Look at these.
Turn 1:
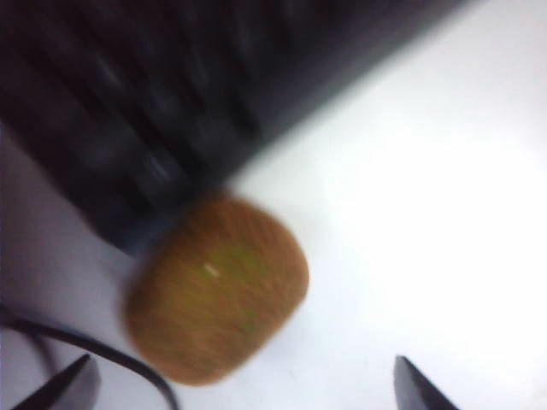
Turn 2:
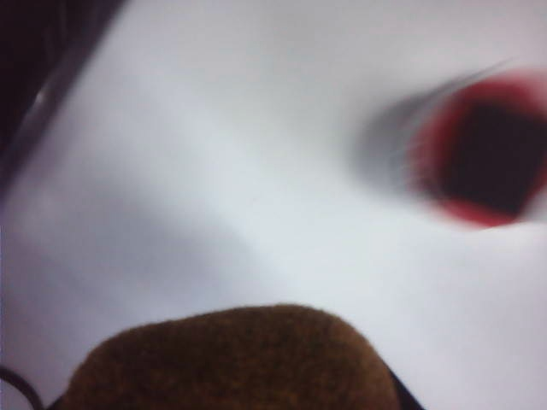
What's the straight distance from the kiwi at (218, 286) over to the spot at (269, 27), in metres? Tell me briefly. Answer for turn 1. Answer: Straight line: 0.088 m.
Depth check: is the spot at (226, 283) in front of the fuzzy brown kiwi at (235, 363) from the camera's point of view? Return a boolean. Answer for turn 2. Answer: false
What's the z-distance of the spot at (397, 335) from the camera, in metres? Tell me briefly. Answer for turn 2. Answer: That's 0.199 m.
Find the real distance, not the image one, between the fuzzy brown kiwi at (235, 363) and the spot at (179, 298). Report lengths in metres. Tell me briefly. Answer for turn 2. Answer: 0.143 m
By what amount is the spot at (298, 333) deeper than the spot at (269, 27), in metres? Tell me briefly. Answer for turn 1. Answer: It's 0.043 m deeper.
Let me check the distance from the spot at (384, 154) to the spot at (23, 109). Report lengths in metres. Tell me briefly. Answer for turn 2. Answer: Somewhere around 0.156 m.
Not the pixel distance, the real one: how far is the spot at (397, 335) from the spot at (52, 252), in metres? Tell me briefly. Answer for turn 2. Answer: About 0.181 m, straight-line.
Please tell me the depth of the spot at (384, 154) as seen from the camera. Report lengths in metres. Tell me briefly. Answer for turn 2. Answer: Roughly 0.178 m from the viewpoint.
